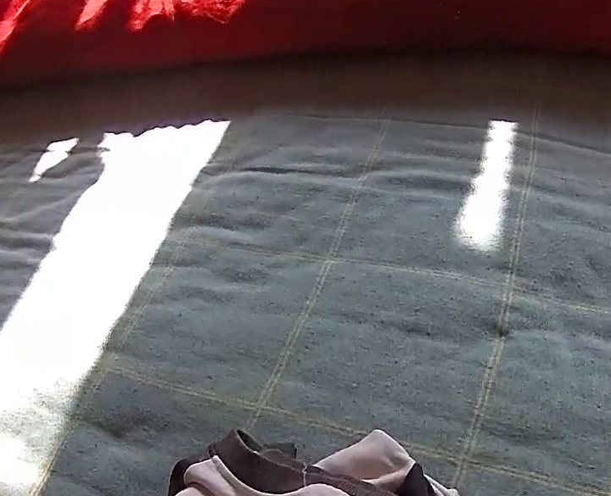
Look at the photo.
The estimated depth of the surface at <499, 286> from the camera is 50 cm.
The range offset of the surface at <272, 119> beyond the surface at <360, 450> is 35 cm.
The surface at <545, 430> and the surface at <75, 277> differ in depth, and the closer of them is the surface at <545, 430>.
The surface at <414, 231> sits 56 cm from the camera.
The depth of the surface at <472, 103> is 67 cm.
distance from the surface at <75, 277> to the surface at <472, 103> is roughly 46 cm
